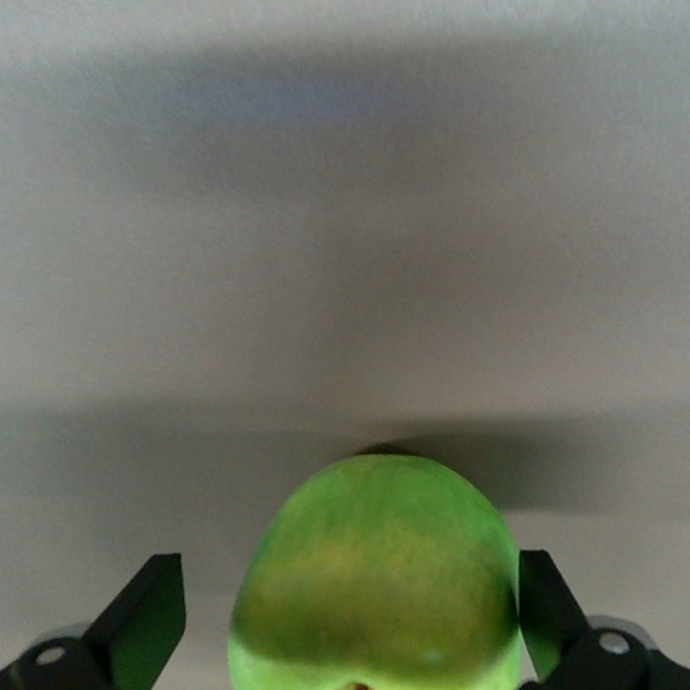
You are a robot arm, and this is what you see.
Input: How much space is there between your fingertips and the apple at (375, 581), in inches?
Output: 1.5 in
